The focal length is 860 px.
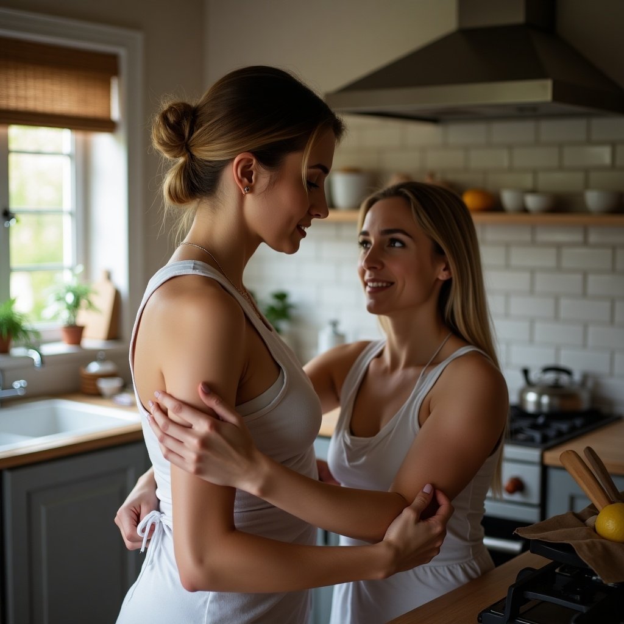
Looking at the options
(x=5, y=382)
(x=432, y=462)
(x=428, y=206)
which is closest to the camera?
(x=432, y=462)

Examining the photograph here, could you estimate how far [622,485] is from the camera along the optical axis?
2668 millimetres

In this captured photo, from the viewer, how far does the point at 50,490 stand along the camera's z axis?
292 cm

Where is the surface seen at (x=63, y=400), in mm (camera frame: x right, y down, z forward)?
(-1053, 373, 3629)

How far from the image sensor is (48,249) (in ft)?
13.0

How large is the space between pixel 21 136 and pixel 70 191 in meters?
0.36

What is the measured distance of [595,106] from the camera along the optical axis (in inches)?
116

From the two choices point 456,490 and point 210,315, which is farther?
point 456,490

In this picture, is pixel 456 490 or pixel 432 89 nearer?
pixel 456 490

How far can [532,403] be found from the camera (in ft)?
10.9

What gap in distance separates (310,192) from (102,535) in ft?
6.77

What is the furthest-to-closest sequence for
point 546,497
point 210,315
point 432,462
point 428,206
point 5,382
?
point 5,382 → point 546,497 → point 428,206 → point 432,462 → point 210,315

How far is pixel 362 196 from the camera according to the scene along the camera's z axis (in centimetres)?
381

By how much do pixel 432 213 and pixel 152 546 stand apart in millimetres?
996

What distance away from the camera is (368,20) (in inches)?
152

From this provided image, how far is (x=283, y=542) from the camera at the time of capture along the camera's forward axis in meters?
1.41

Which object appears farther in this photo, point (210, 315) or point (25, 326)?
point (25, 326)

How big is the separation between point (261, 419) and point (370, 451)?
22.8 inches

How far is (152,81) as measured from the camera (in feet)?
13.3

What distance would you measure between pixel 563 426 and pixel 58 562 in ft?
6.06

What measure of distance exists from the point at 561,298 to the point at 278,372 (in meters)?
2.30

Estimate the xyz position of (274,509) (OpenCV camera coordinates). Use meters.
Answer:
(-0.07, 0.36, 1.55)

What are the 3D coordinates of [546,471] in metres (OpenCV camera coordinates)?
(0.78, 0.53, 2.85)
